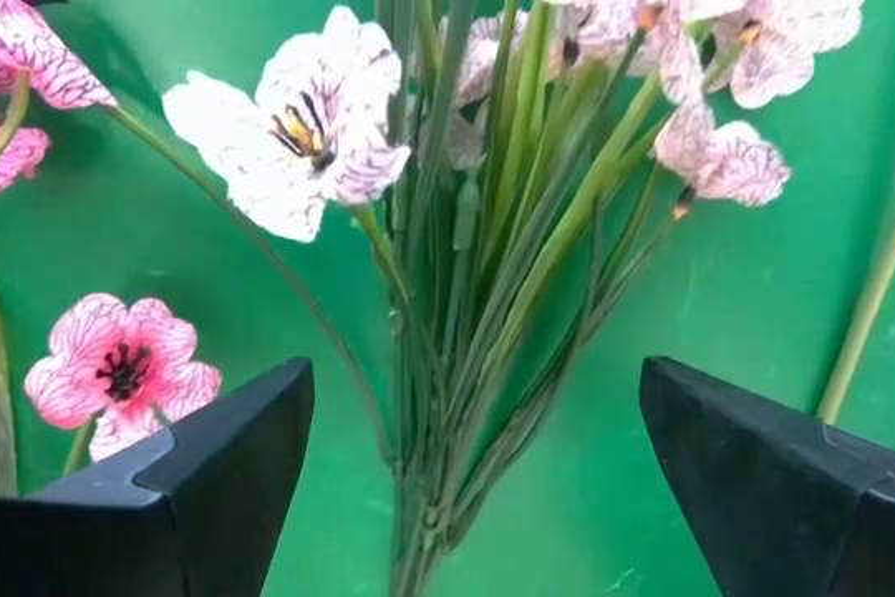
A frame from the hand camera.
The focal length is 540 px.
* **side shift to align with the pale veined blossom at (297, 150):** 3 centimeters to the left
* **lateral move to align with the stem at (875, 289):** 11 centimeters to the right
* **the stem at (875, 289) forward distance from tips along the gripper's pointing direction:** 4 centimeters
